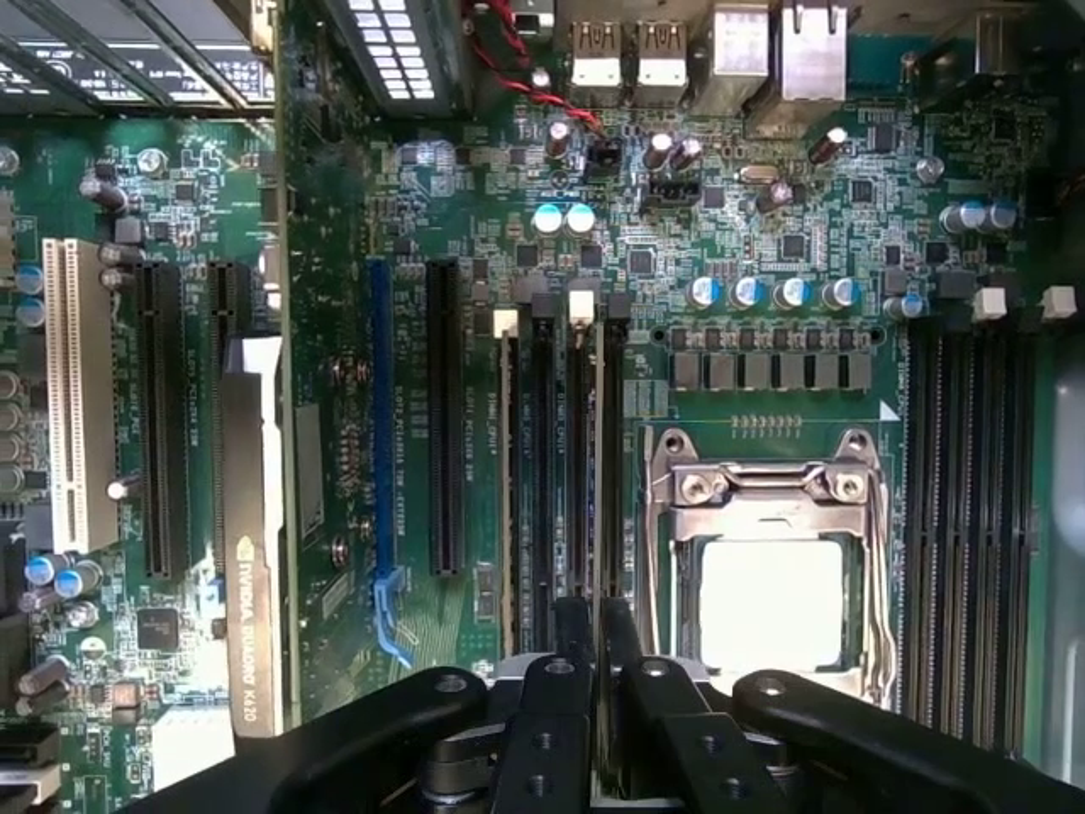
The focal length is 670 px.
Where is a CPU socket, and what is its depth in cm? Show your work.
Location: (772, 585)
Endpoints: (648, 568), (887, 568)
Apparent size = 887 − 648 = 239 px
True size ≈ 7.2 cm
Distance = focal length × true size / apparent size = 670 × 7.2 / 239 = 20.2 cm
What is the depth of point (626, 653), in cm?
12.1
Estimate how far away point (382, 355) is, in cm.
19.5
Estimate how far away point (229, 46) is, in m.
0.172
